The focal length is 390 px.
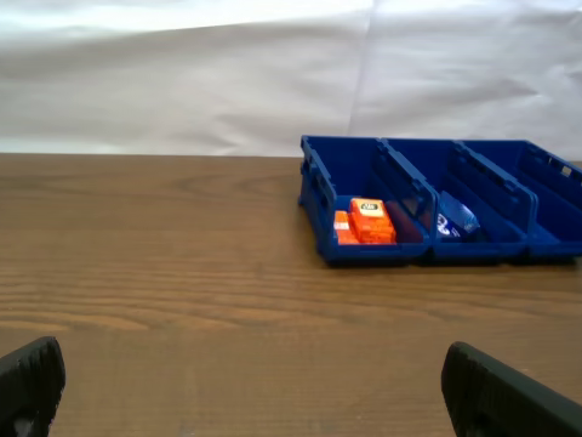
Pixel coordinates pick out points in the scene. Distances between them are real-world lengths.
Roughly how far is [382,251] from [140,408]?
248mm

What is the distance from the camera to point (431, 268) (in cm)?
41.6

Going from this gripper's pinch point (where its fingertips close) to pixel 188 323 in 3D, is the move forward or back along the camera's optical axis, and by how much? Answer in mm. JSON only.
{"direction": "forward", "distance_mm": 218}

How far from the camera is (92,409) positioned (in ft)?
0.787

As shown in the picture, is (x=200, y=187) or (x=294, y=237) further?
(x=200, y=187)

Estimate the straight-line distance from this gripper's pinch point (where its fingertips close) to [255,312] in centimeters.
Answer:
24.2

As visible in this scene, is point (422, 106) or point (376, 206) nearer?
point (376, 206)

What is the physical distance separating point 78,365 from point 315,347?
17.7 cm

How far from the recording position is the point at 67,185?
48.0 centimetres

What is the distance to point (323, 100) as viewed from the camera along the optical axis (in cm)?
58.3

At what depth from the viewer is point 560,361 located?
1.089 feet

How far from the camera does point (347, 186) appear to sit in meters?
0.521

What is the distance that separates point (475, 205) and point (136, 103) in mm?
458

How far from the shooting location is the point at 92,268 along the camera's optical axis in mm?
353

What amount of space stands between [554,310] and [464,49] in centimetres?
37.7

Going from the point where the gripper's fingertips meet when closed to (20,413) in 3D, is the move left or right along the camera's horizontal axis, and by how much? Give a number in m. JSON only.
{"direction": "left", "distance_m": 0.048}

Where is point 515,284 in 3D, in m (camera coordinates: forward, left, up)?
(0.409, -0.217, -0.064)

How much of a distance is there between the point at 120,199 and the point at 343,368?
1.070ft

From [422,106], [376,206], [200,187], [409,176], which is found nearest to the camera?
[409,176]

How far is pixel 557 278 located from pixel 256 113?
412 mm

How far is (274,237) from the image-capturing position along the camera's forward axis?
0.432 m

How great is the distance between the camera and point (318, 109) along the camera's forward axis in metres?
0.589

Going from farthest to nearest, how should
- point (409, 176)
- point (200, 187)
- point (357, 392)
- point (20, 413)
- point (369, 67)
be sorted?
point (369, 67)
point (200, 187)
point (409, 176)
point (357, 392)
point (20, 413)

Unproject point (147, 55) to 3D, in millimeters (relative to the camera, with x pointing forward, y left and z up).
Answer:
(510, 194, 220)

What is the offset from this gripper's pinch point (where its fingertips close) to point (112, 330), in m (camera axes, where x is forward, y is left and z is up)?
(0.199, 0.130, -0.053)

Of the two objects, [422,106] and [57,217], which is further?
[422,106]

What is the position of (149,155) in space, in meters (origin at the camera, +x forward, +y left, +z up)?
(0.578, 0.216, 0.095)
